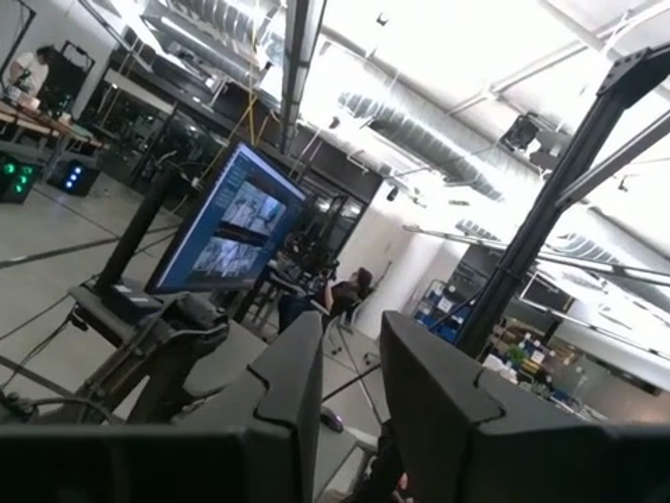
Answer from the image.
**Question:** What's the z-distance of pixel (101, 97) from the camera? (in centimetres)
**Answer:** about 569.8 centimetres

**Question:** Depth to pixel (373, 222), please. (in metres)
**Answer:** about 5.830 metres

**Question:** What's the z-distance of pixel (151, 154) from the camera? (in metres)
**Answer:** about 5.817 metres

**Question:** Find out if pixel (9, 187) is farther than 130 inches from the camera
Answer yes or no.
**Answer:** yes

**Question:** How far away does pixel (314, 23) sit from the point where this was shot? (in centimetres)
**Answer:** about 275.5 centimetres

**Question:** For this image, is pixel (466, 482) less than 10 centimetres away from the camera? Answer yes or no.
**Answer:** yes

